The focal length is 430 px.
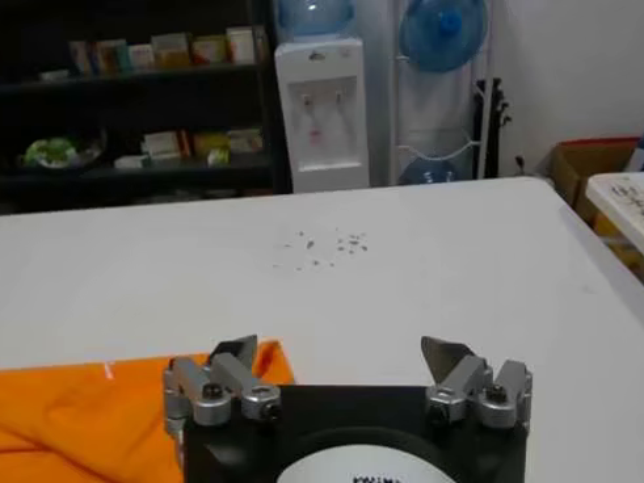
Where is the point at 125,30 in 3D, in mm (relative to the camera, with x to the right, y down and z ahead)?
(-822, -879, 1780)

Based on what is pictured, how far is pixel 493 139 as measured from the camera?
1.780 m

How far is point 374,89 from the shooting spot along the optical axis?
1.855 m

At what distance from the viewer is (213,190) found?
81.59 inches

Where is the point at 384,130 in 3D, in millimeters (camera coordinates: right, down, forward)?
(285, -500, 1943)

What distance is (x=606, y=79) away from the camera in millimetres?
1767

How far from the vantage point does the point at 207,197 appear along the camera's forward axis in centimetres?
204.3

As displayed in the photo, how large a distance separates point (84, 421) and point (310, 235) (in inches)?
12.71

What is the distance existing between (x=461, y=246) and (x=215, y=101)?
1641mm

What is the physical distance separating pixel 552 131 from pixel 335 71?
3.543 ft

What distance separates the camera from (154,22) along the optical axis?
5.767 feet

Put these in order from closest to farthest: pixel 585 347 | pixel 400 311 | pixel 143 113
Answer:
pixel 585 347 < pixel 400 311 < pixel 143 113

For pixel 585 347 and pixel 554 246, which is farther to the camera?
pixel 554 246

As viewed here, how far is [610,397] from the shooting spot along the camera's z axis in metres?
0.320

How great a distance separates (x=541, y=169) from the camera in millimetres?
1991

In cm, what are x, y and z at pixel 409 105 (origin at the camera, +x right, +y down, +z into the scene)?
(38.4, -59.2, 187.5)

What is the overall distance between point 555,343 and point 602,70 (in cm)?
185.1

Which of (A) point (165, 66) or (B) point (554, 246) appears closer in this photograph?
(B) point (554, 246)

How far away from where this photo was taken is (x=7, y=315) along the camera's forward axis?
48.2 centimetres

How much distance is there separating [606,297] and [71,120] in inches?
87.24

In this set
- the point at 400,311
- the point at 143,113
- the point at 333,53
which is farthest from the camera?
the point at 143,113

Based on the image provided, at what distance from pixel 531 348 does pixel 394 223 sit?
24.5 cm
